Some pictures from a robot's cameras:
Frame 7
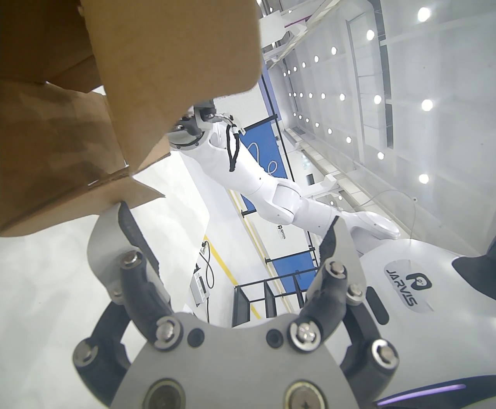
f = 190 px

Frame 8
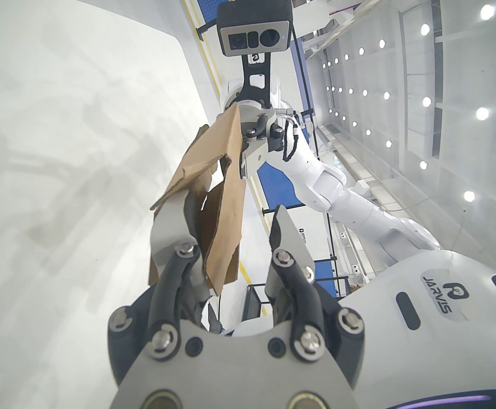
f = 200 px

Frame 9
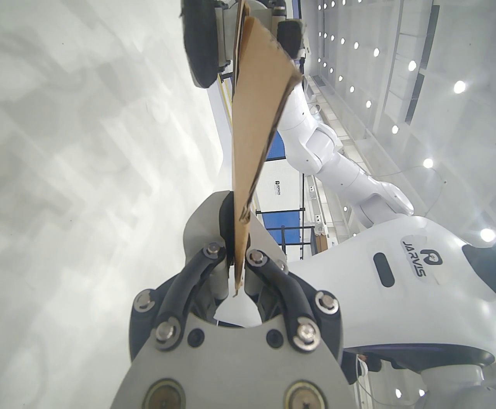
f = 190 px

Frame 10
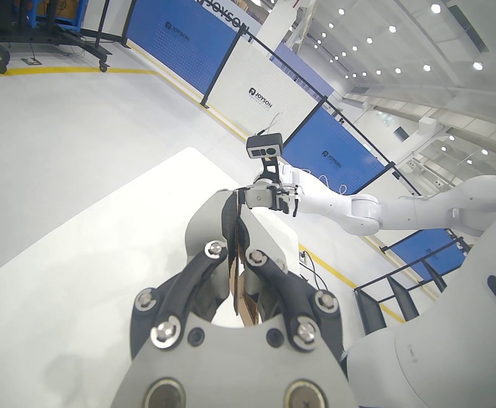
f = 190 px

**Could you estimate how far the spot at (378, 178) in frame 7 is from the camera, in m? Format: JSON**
{"result_m": 4.74}

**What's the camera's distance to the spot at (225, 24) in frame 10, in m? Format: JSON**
{"result_m": 2.20}

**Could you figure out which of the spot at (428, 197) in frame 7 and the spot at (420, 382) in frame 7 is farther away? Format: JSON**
{"result": "spot at (428, 197) in frame 7"}

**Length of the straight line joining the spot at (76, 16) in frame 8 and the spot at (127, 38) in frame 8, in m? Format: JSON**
{"result_m": 0.11}

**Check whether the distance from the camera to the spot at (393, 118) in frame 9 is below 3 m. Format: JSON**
{"result": false}

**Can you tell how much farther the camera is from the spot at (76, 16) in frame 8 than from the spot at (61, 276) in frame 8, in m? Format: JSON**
{"result_m": 0.06}

